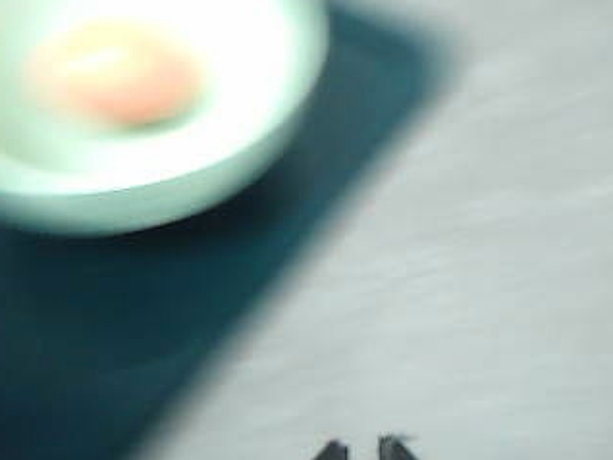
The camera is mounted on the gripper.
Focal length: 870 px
* **the egg near (110,70) camera range:** 34.4 cm.
* **physical length of the egg near (110,70):** 7.0 cm.
